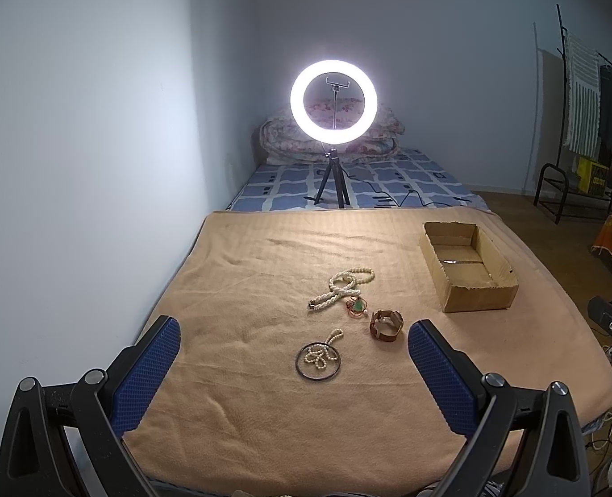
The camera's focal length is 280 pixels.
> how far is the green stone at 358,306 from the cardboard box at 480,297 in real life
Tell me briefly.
roughly 9.5 inches
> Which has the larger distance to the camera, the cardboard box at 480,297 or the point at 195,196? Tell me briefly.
The more distant is the point at 195,196.
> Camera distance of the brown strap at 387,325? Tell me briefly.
I'd estimate 18.3 inches.
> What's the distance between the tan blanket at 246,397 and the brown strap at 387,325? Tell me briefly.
Straight line: 10.5 inches.
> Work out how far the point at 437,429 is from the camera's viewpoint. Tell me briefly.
I'd estimate 11.4 inches.
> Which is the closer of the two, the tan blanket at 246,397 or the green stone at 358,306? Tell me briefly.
Going with the tan blanket.
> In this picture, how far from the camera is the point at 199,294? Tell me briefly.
The point at 199,294 sits about 21.5 inches away.
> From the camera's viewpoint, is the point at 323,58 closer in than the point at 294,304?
No
